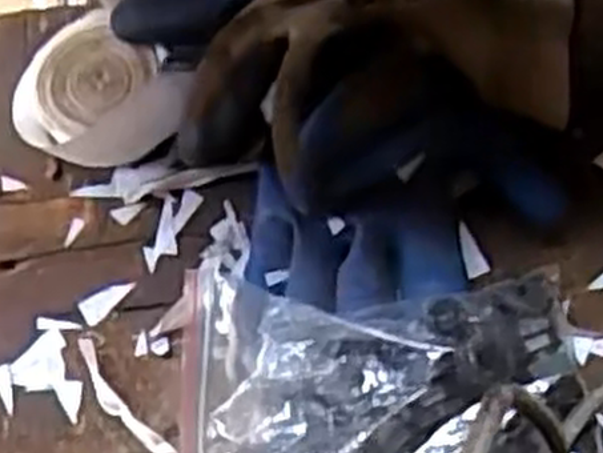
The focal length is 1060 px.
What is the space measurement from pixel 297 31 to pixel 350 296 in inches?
4.23

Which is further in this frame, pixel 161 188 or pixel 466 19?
pixel 161 188

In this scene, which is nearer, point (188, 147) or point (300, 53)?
point (300, 53)

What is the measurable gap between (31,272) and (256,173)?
4.10 inches

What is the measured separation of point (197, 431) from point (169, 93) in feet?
0.464

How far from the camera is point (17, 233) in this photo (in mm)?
467

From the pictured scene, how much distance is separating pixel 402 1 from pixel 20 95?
0.553 feet

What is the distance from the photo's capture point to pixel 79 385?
0.445 metres

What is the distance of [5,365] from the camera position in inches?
17.62

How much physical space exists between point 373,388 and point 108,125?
161 mm

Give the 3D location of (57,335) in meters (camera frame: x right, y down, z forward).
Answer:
(-0.102, 0.046, 0.451)

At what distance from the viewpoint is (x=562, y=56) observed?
434mm

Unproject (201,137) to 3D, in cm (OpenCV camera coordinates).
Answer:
(-4.0, -3.6, 43.8)

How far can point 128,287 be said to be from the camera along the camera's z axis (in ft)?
1.492

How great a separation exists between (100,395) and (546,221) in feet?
0.647

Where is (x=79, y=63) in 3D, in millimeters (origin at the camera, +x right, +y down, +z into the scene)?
(-94, -69, 462)

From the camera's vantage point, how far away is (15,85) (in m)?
0.471

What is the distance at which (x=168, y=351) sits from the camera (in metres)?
0.445

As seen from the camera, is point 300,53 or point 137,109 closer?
point 300,53

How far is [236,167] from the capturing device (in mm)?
467

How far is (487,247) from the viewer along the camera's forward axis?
44.6 cm
